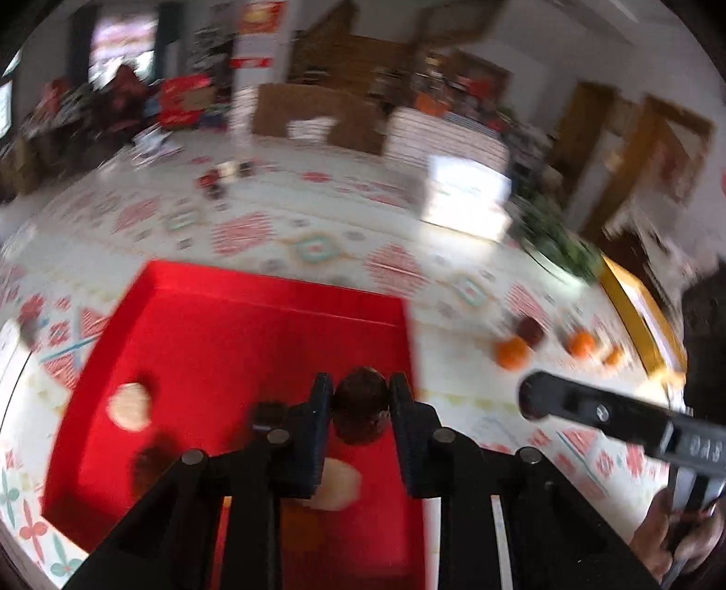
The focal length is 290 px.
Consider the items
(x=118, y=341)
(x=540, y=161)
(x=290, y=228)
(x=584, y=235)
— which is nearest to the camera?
(x=118, y=341)

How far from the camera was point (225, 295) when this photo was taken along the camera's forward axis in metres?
0.223

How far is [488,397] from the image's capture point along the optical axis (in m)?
0.217

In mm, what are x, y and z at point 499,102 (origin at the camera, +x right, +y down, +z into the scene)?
(2144, -3046, 3374)

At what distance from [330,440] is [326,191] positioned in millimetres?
357

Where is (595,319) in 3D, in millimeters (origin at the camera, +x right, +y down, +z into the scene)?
(385, 36, 357)

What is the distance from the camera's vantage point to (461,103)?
2280 millimetres

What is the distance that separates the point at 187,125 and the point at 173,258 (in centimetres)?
244.6

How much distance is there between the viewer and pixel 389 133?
0.765m

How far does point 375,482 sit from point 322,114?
34.46 inches

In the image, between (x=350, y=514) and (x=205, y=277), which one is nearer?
(x=350, y=514)

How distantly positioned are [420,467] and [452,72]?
3.459 metres

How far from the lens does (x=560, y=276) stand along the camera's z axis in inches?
15.89

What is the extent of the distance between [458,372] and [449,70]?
10.867 feet

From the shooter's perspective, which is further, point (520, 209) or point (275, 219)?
point (520, 209)

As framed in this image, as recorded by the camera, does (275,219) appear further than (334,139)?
No

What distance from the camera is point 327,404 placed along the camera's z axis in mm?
102

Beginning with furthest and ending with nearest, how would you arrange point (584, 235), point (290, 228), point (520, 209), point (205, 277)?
point (584, 235) > point (520, 209) > point (290, 228) > point (205, 277)

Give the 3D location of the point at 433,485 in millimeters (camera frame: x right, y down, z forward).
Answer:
(19, 51, 63)

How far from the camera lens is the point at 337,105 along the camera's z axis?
70.8 centimetres

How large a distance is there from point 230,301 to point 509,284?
1.099 feet

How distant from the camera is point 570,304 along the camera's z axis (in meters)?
0.365

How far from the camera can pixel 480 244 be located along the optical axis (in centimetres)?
41.1
